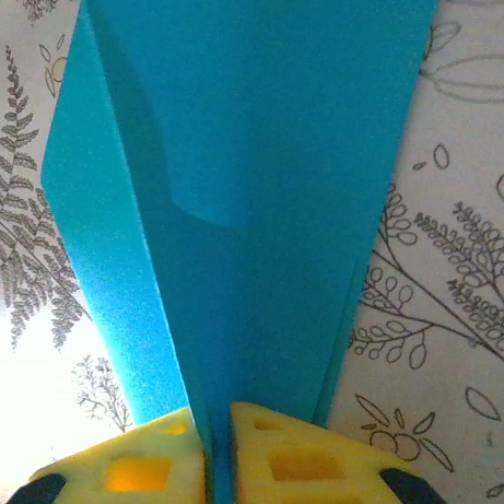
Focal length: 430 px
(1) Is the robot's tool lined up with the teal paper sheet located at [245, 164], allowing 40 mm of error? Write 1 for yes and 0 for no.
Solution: 0
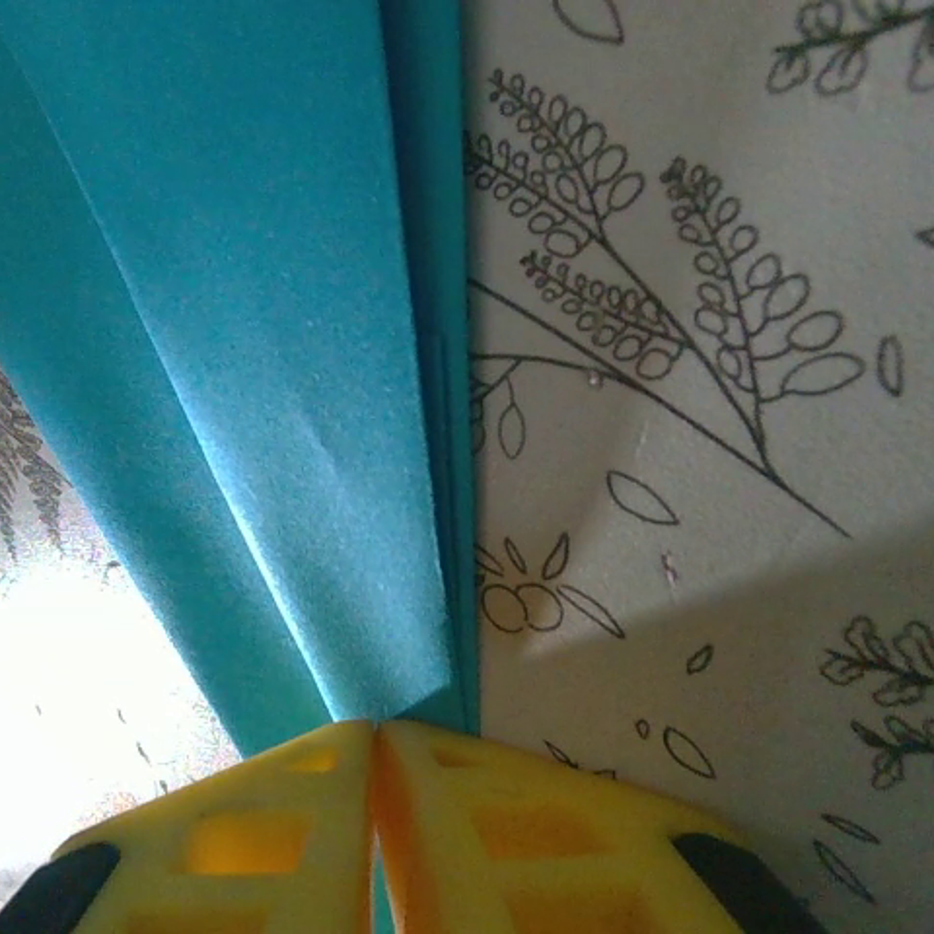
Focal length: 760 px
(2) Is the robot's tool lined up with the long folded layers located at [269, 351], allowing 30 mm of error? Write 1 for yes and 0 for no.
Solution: 0
